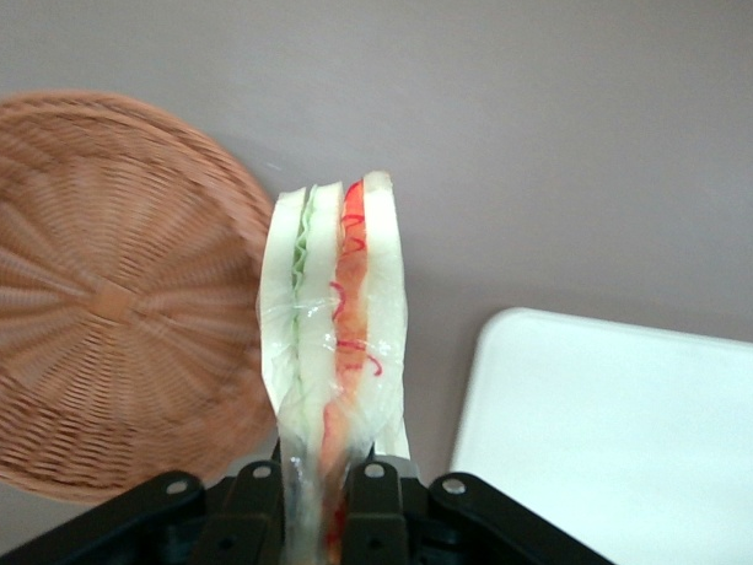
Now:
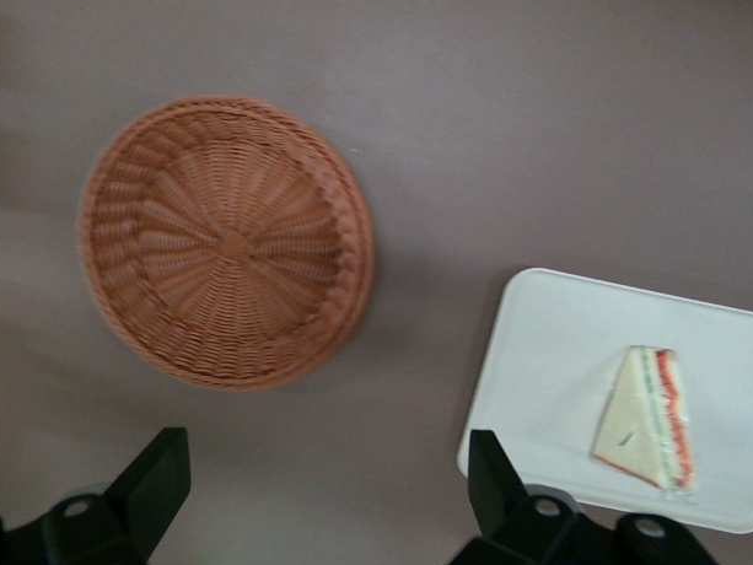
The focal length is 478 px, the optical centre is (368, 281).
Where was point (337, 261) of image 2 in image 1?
[257, 313]
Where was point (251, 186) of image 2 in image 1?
[132, 218]
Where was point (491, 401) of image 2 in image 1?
hidden
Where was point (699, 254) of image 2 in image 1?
[713, 282]
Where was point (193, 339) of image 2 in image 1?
[64, 432]
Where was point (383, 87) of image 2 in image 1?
[309, 82]
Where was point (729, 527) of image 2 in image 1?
out of view
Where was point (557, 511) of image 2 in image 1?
on the gripper
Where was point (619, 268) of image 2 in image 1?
[620, 303]
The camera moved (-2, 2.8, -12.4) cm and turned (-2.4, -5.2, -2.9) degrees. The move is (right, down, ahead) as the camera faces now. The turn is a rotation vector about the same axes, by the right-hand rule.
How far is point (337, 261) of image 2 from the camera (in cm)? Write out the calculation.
Match in image 1: (257, 313)
Lens distortion: small
Corrected for the turn = (257, 313) rotated by (2.4, 5.2, 2.9) degrees = (301, 288)
Parallax in x = 301 − 337 = -36 px
Pixels from centre = 301 − 368 = -67 px
Depth = (focal length × move right − pixels from centre × move ahead) / parallax = (478 × (-2) − (-67) × (-12.4)) / (-36) = (-956 − 830.8) / (-36) = -1786.8 / (-36) = 49.6 cm
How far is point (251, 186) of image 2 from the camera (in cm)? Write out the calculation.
Match in image 1: (132, 218)
Lens distortion: small
Corrected for the turn = (132, 218) rotated by (2.4, 5.2, 2.9) degrees = (186, 190)
Parallax in x = 186 − 251 = -65 px
Pixels from centre = 186 − 368 = -182 px
Depth = (focal length × move right − pixels from centre × move ahead) / parallax = (478 × (-2) − (-182) × (-12.4)) / (-65) = (-956 − 2256.8) / (-65) = -3212.8 / (-65) = 49.4 cm
